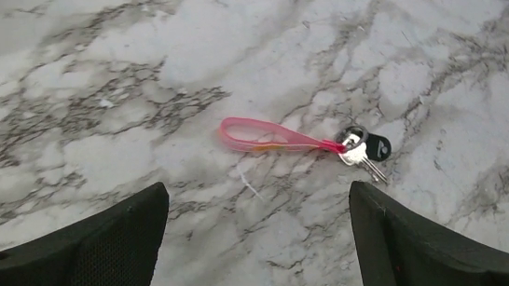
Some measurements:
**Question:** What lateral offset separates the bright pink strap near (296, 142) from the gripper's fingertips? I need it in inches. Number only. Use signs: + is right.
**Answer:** 1.0

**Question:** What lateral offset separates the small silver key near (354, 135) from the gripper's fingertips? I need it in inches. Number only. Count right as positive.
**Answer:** 3.0

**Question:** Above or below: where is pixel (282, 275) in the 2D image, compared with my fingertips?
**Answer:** below

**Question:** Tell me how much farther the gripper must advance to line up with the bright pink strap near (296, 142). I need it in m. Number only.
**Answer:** 0.112

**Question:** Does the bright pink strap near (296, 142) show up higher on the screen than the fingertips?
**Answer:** yes

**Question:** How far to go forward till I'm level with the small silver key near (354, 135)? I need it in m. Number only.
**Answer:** 0.127

